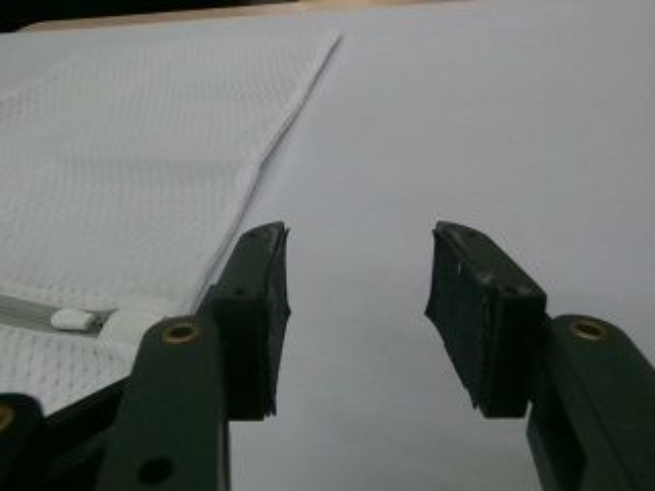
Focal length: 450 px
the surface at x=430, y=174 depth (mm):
212
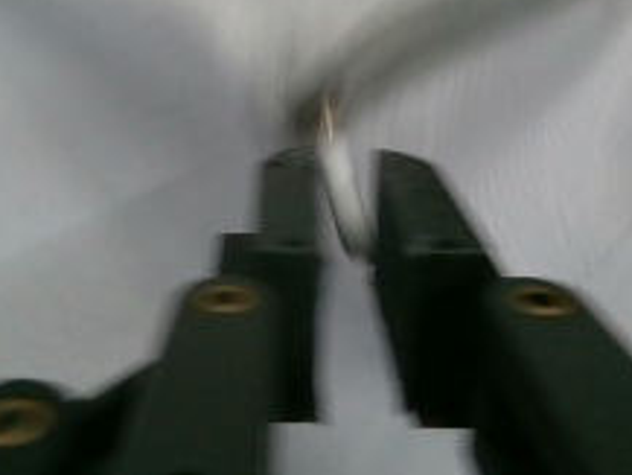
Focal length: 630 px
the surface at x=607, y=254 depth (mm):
209
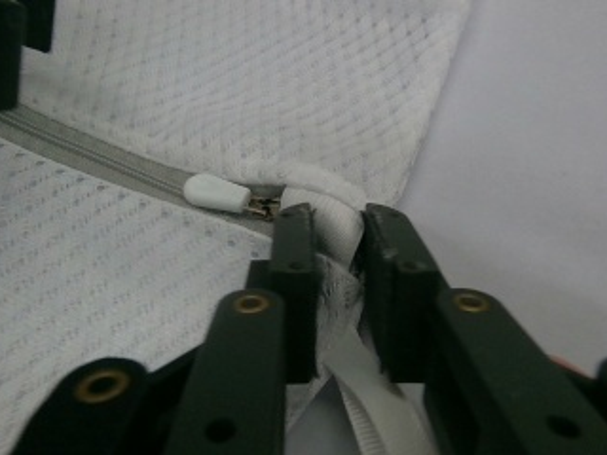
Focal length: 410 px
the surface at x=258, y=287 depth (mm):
80
